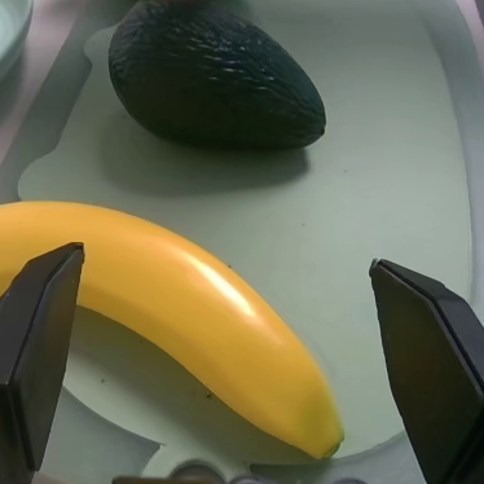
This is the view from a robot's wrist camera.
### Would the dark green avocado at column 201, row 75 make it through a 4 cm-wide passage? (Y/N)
N

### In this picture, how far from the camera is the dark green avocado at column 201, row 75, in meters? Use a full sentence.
The dark green avocado at column 201, row 75 has a depth from the camera of 0.207 m.

